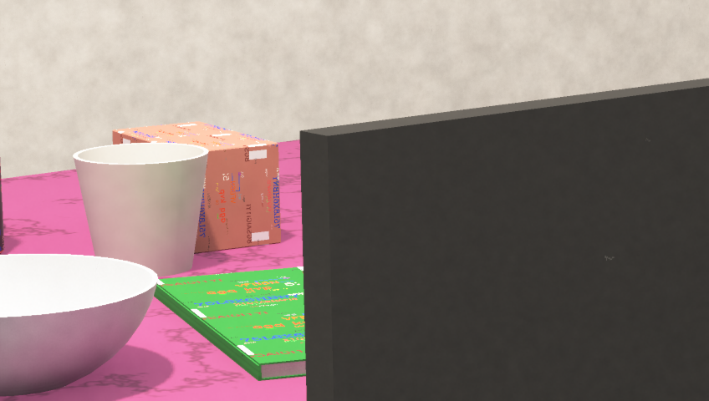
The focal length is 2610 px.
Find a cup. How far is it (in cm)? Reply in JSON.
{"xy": [144, 202], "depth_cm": 173.8}
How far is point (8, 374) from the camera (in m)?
1.418
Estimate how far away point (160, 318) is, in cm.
163.2
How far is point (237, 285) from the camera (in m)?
1.678
